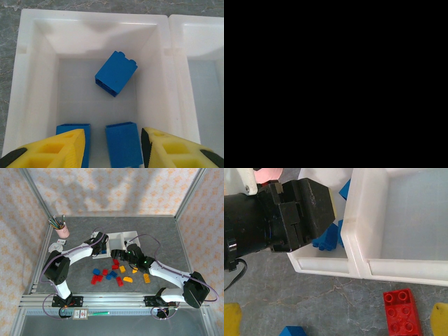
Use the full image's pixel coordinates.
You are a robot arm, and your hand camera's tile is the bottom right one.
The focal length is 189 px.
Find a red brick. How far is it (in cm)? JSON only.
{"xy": [402, 318], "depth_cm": 20.4}
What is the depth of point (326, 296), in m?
0.29
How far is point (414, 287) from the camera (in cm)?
22.7
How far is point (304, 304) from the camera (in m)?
0.31
